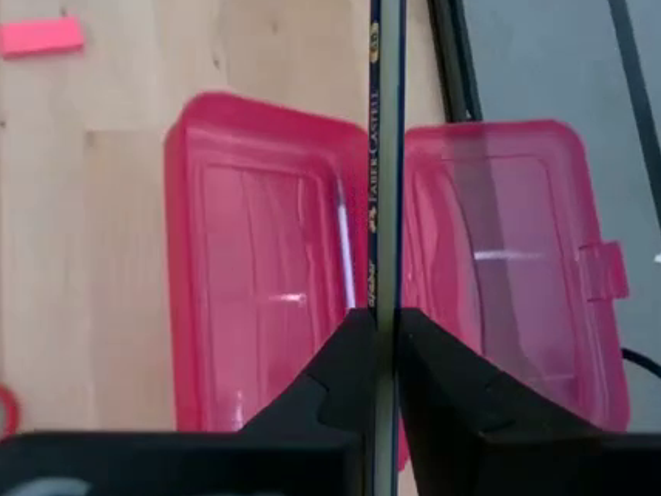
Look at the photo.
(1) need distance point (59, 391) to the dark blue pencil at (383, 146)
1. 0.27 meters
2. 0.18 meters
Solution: 1. 0.27 meters
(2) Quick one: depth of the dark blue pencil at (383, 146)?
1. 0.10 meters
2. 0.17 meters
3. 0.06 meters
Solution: 1. 0.10 meters
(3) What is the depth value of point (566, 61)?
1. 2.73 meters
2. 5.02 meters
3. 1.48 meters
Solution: 3. 1.48 meters
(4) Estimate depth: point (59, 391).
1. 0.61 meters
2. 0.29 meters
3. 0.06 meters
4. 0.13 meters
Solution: 2. 0.29 meters
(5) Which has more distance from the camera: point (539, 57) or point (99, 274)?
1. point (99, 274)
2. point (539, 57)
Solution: 2. point (539, 57)
